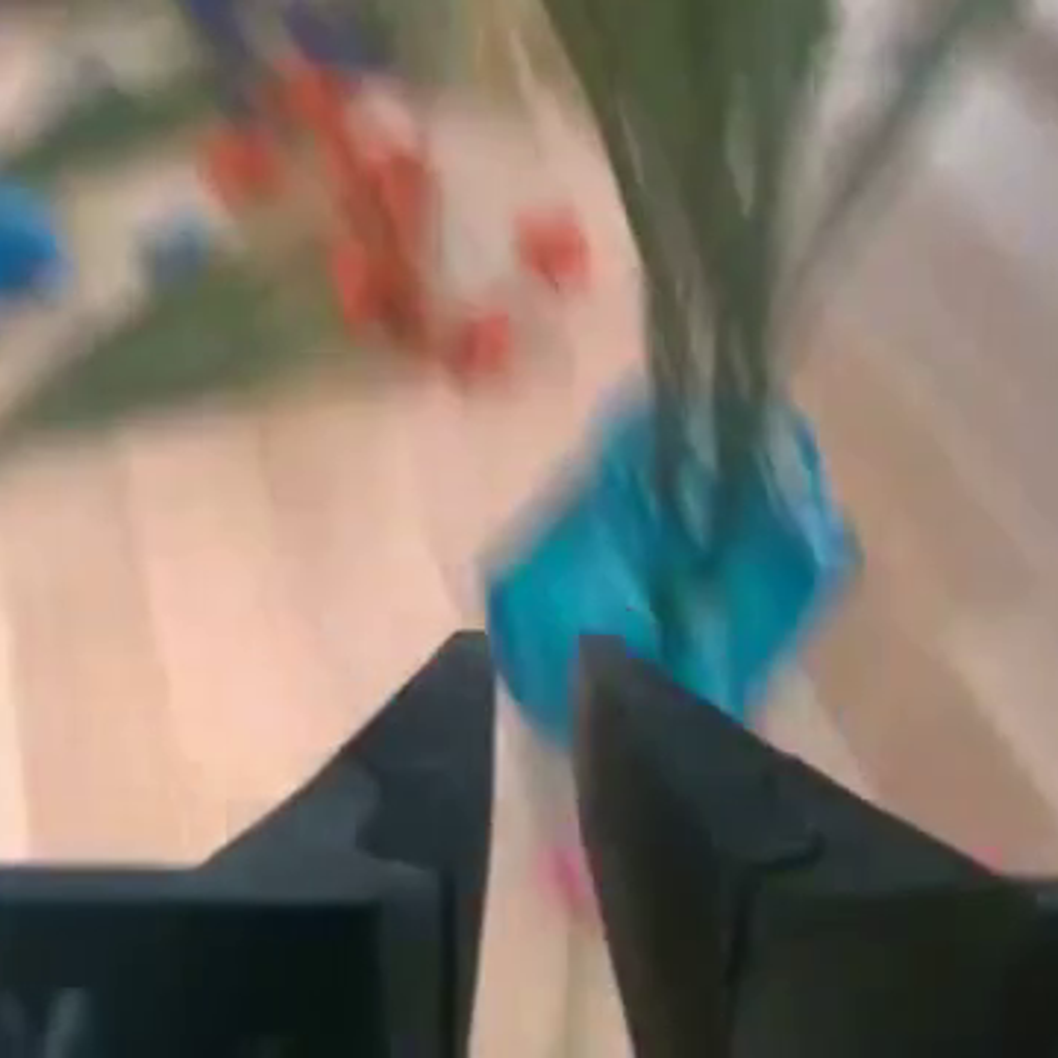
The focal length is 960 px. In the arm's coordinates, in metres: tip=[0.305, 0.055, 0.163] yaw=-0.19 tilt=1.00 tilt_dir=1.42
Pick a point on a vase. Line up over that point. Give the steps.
Vase: pixel (656, 589)
Where the gripper would land: (518, 995)
Gap right in the picture ≈ 0.030 m
Gap up in the picture ≈ 0.057 m
Picture right, in the arm's axes = (cos(yaw), sin(yaw)) = (cos(-0.19), sin(-0.19)) = (0.982, -0.189)
Picture up, in the arm's axes = (-sin(yaw), cos(yaw)) = (0.189, 0.982)
Move = gap right × picture right + gap up × picture up = 0.030 × (0.982, -0.189) + 0.057 × (0.189, 0.982) = (0.040, 0.050) m
Goal = tip + move = (0.305, 0.055) + (0.040, 0.050) = (0.345, 0.105) m
Length of the move = √(0.040² + 0.050²) = 0.064 m
Lined up before the move (within 0.02 m)? 0.064 ≥ 0.02, so no
